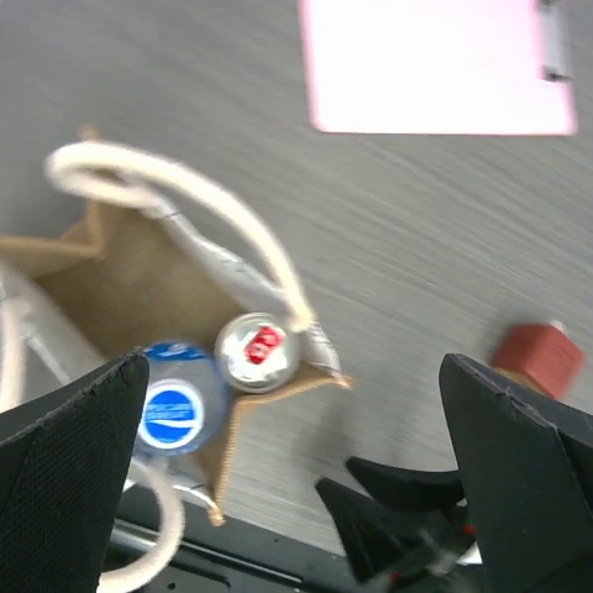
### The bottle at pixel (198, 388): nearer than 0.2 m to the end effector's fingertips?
yes

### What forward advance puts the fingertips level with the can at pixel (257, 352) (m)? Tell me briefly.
Estimated 0.091 m.

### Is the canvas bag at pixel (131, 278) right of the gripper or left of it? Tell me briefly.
The canvas bag at pixel (131, 278)? left.

